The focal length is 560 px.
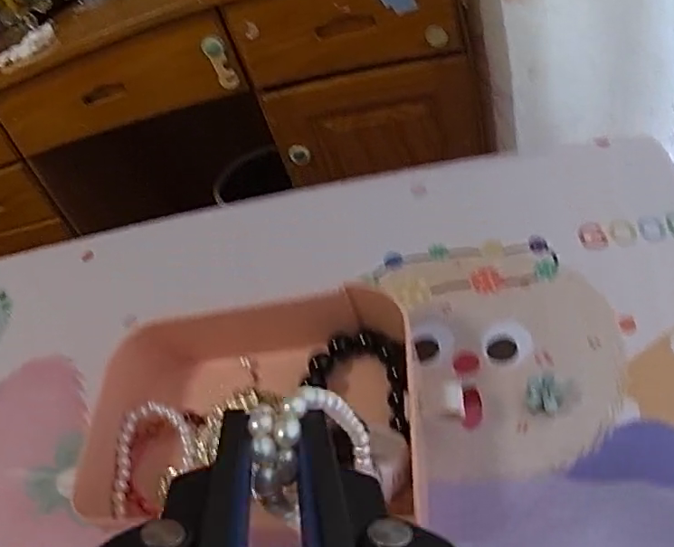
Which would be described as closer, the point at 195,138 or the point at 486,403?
the point at 486,403

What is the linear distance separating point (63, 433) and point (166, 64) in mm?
646

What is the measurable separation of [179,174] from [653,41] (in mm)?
1258

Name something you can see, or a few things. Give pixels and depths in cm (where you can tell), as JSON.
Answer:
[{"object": "box", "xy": [169, 346], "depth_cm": 33.2}, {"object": "pearl necklace", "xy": [282, 428]}]

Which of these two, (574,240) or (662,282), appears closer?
(662,282)

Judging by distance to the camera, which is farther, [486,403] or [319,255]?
[319,255]

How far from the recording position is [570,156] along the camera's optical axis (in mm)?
390

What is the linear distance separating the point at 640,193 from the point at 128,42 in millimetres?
745

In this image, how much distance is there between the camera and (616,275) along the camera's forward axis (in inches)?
12.21

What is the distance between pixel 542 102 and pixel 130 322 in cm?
39.4

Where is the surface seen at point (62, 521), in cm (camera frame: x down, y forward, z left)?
(15.5, 28.7, 16.6)

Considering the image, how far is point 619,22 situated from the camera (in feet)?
1.227

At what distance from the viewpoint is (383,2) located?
715mm

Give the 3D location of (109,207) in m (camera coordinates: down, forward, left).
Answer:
(-0.154, 1.191, 0.521)

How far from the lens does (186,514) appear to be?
0.084 metres

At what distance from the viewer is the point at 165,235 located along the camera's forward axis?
1.486ft

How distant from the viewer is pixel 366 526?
0.081m

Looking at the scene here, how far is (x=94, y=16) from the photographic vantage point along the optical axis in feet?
2.805
